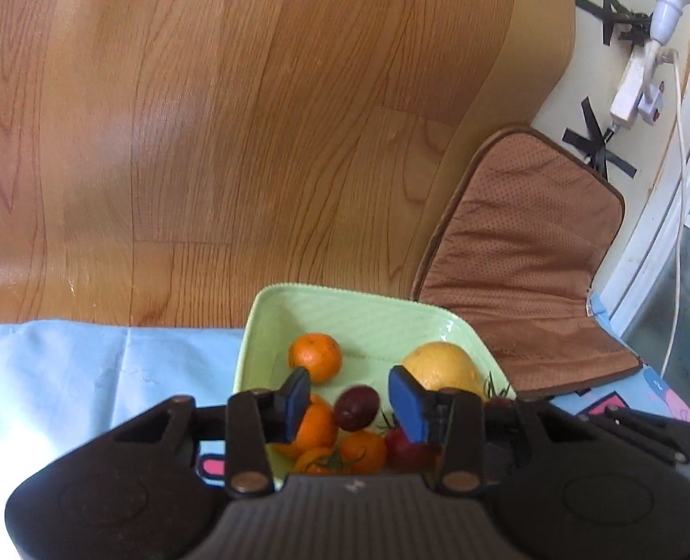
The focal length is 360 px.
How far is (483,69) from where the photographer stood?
0.252m

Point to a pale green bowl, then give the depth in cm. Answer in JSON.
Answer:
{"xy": [346, 304], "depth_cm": 27.9}

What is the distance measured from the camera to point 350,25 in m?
0.208

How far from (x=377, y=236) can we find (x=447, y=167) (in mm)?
97

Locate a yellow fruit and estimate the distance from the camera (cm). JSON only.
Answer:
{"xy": [442, 370], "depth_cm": 20.2}

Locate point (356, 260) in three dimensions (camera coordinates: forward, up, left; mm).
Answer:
(354, 19, -12)

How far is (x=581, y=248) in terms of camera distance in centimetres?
43.4

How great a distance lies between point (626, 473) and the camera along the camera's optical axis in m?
0.047

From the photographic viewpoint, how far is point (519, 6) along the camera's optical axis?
21.7cm

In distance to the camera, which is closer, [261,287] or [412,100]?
[412,100]

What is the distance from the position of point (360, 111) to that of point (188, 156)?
0.449 ft

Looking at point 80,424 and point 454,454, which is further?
point 80,424

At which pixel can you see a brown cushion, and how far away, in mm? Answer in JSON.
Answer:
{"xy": [529, 259], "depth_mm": 411}

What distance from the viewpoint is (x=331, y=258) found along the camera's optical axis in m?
0.342

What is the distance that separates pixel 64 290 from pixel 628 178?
29.44 inches

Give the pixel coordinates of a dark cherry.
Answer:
[357,409]

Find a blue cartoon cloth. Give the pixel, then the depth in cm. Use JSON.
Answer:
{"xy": [82, 360], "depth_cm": 19.7}

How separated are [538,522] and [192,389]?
221 millimetres

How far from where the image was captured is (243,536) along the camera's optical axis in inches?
1.70

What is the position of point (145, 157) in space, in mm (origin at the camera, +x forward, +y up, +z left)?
(229, 93, 150)

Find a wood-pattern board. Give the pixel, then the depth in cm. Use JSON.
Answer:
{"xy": [250, 129], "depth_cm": 24.3}

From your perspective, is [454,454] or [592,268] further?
[592,268]

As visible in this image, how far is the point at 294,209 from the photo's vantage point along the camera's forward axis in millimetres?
303
